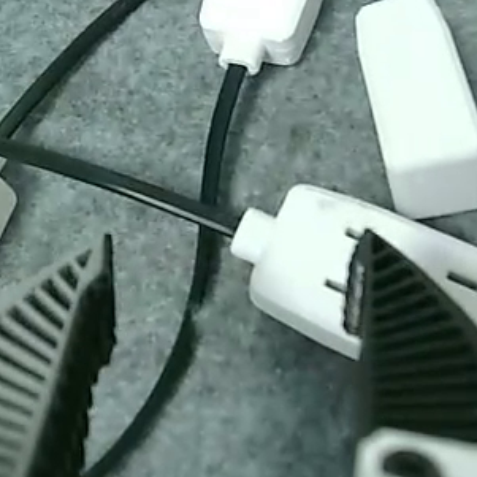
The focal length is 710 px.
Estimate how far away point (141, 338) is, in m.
0.18
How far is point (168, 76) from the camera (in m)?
0.21
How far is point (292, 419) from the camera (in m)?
0.16
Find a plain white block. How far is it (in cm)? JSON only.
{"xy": [420, 100], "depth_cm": 15.7}
